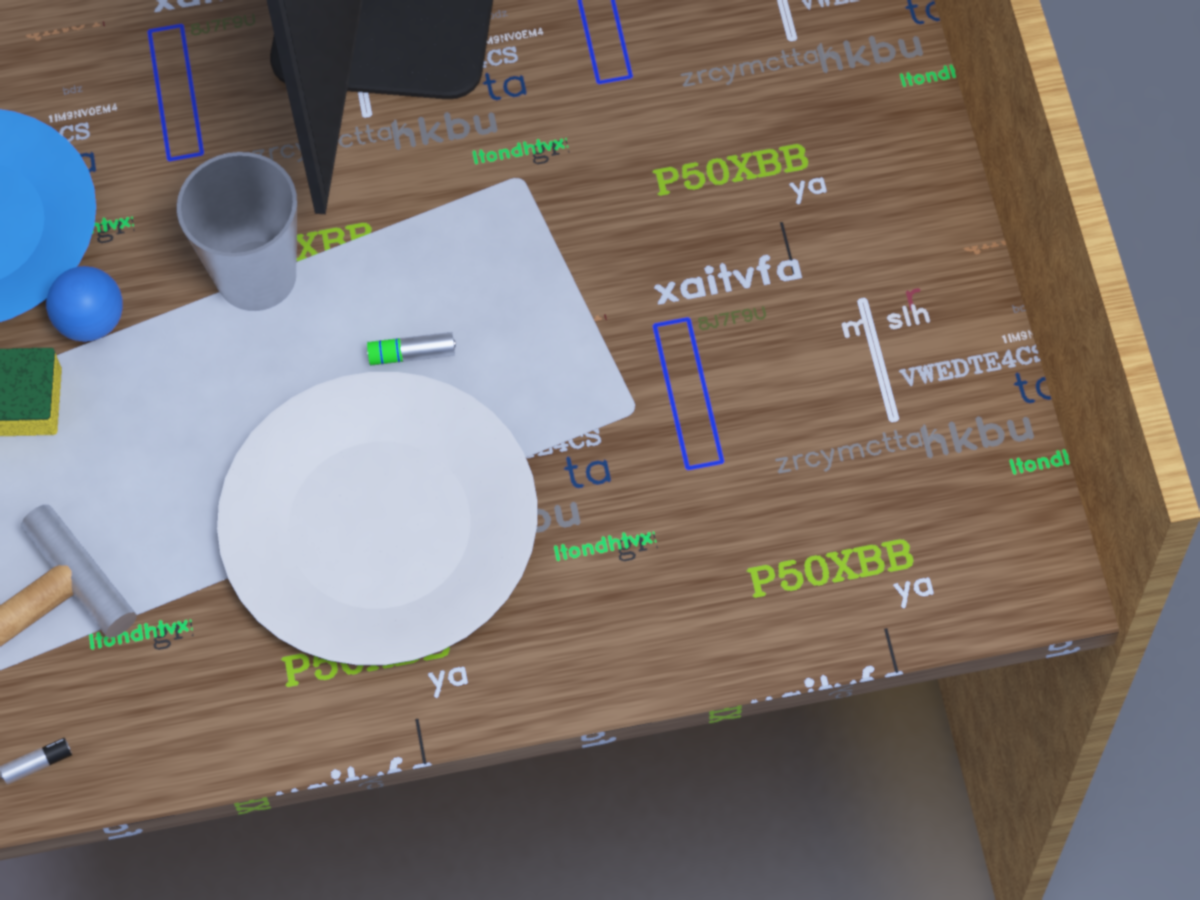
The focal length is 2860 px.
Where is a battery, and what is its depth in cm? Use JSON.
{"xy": [411, 348], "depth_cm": 215.2}
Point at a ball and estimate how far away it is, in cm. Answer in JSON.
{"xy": [84, 303], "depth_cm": 213.3}
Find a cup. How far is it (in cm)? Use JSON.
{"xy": [243, 221], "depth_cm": 218.6}
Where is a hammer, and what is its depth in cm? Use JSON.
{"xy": [63, 581], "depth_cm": 207.0}
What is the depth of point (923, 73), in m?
2.265
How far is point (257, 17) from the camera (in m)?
2.302
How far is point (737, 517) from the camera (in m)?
2.106
